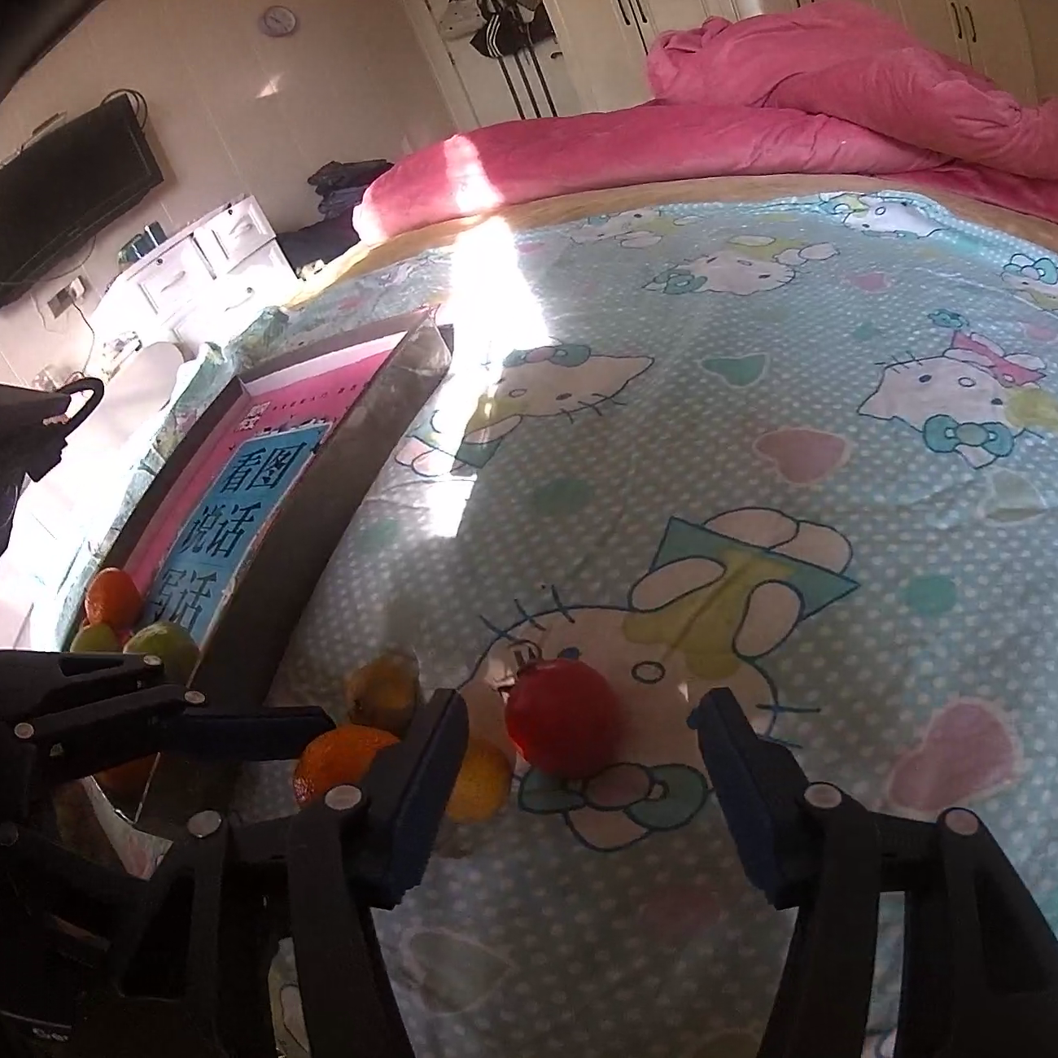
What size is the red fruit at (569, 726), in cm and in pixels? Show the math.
Actual size ≈ 3.4 cm
Edge pixels: (527, 664), (600, 771)
Apparent size = √((600 - 527)² + (771 - 664)²) = 130 px
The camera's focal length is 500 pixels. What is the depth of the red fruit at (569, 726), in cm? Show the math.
Depth = focal length · actual size / apparent size = 500 · 3.4 / 130 = 13.1 cm
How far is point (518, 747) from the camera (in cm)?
12.6
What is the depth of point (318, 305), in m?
0.488
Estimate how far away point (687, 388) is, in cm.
20.7
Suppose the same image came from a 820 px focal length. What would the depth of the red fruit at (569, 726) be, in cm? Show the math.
Depth = focal length · actual size / apparent size = 820 · 3.4 / 130 = 21.4 cm
